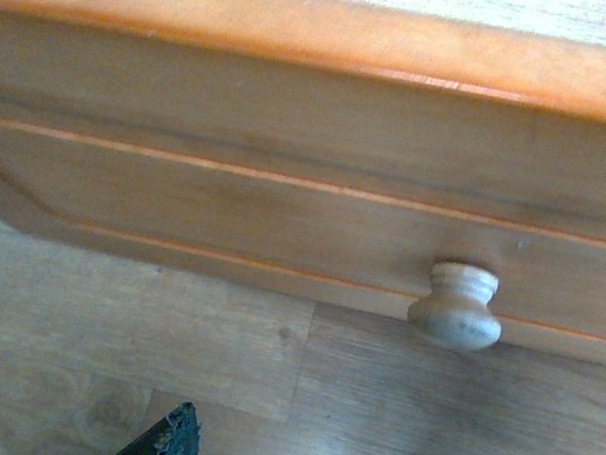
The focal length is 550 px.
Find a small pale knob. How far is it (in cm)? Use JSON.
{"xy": [454, 316], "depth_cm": 13.8}
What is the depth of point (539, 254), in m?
0.128
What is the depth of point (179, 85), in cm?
9.7
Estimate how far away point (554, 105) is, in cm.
8.1
